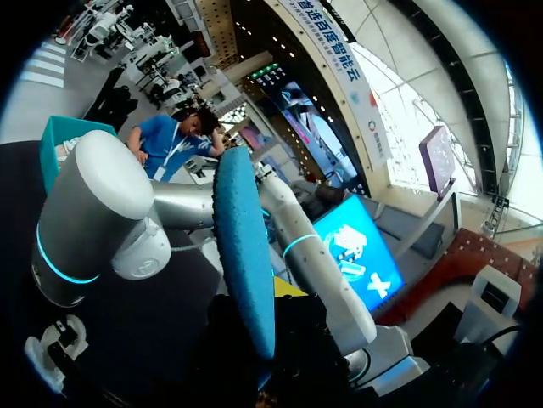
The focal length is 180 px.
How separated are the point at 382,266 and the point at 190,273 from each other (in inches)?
58.08

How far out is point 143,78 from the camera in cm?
309.8

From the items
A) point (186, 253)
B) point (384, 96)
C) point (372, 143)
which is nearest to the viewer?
point (186, 253)

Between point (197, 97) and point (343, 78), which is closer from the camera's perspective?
point (343, 78)

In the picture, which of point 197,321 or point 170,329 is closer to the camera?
point 170,329

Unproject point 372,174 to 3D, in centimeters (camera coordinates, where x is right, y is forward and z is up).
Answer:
(348.4, 529.7, 113.3)

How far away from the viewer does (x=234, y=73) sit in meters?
5.153

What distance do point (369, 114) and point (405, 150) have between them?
1.639 meters

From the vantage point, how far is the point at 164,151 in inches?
44.59

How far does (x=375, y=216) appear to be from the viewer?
3338mm

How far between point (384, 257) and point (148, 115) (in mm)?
5209

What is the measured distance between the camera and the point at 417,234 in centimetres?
148.0

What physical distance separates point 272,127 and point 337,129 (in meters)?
2.149

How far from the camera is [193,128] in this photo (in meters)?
1.150

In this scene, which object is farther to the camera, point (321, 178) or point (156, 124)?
point (321, 178)

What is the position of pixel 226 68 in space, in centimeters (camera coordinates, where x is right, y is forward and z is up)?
(-164.1, 508.4, 522.7)

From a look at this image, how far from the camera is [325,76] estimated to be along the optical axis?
160.55 inches

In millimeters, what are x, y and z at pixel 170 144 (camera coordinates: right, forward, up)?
(-755, 1149, 478)

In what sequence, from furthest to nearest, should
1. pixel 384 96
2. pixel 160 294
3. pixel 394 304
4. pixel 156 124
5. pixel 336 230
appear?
1. pixel 384 96
2. pixel 394 304
3. pixel 336 230
4. pixel 156 124
5. pixel 160 294

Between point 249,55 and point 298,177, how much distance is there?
503.2 centimetres

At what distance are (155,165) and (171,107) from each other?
16.591 feet

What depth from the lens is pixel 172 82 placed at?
360.5 cm

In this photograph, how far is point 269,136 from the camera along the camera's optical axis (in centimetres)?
558.4
